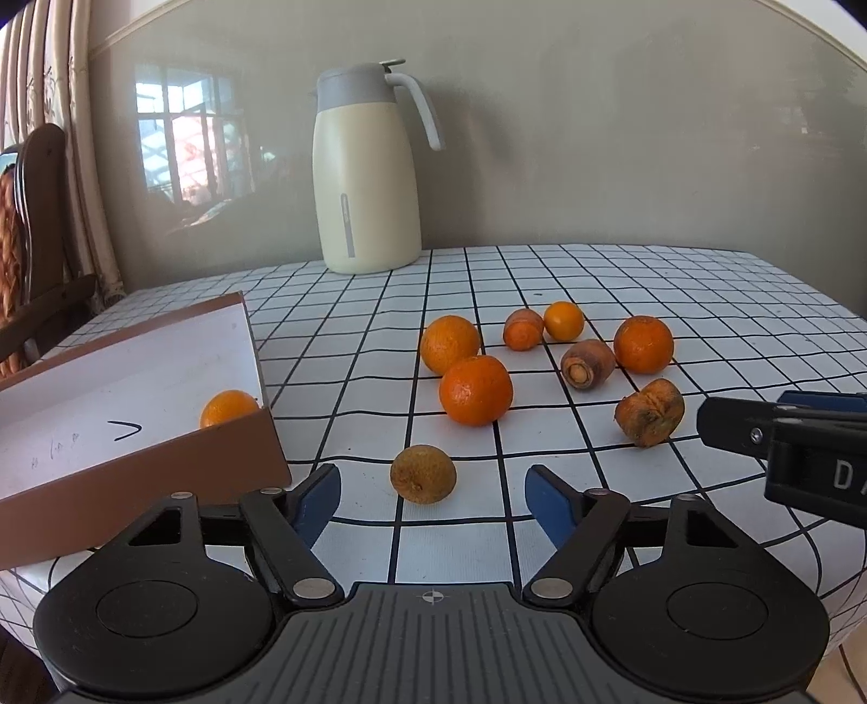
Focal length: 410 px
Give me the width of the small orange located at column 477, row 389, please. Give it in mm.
About 39 mm.
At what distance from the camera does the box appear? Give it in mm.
It's about 225 mm away.
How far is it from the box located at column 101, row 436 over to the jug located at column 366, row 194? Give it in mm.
I get 381 mm.
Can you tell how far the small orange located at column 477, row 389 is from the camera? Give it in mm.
It's 208 mm away.
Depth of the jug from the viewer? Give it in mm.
Maybe 445 mm.
